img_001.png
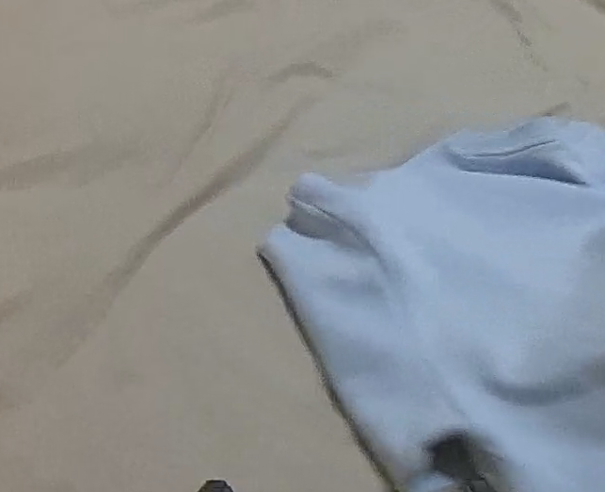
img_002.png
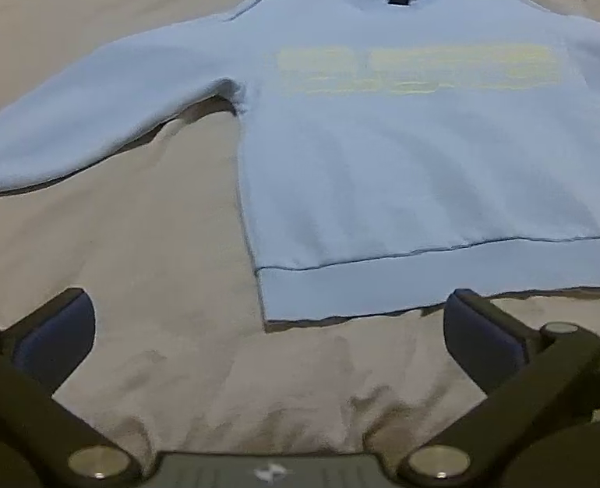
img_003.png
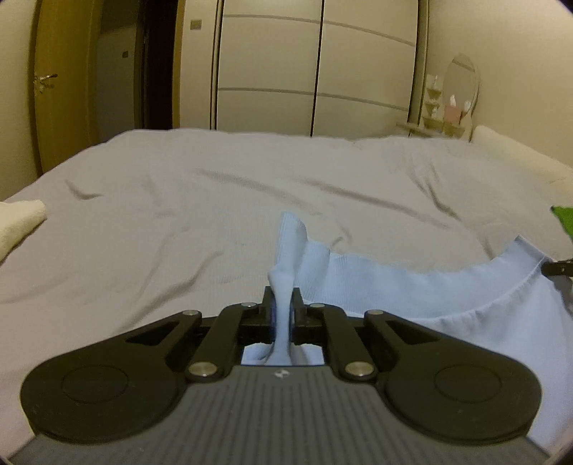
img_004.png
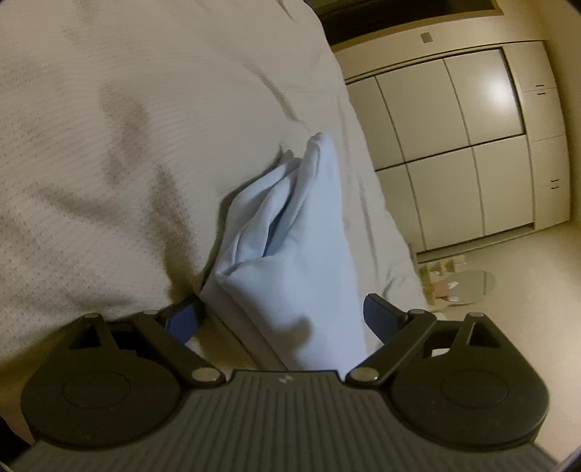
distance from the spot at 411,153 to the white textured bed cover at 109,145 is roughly 2119 mm
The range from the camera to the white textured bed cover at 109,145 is 98 mm.
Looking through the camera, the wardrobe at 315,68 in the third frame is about 1644 mm away.
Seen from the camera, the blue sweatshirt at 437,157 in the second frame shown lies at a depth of 601 mm.
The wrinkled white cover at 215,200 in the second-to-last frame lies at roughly 482 mm from the camera.
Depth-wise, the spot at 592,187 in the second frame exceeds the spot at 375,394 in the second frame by 112 mm.
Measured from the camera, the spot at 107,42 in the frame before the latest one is 1558 mm away.
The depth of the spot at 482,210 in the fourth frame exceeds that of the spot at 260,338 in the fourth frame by 1720 mm.
